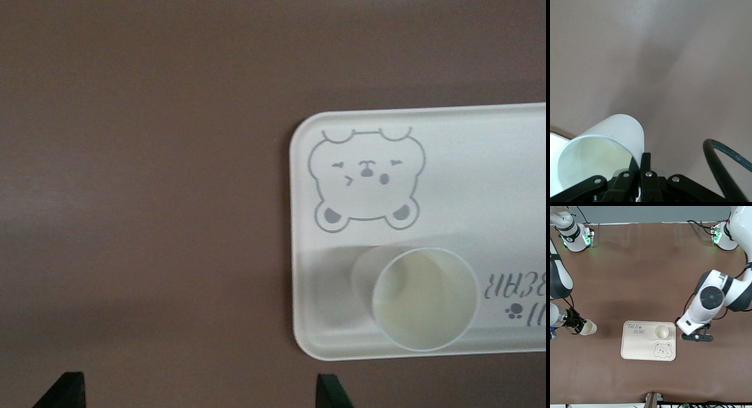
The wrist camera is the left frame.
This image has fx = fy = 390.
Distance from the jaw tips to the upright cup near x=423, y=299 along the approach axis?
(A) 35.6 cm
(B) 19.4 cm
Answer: B
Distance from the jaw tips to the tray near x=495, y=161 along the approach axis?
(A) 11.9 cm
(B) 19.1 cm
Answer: B
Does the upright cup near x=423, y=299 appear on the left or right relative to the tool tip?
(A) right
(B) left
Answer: A
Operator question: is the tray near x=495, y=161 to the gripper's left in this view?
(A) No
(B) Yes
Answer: A
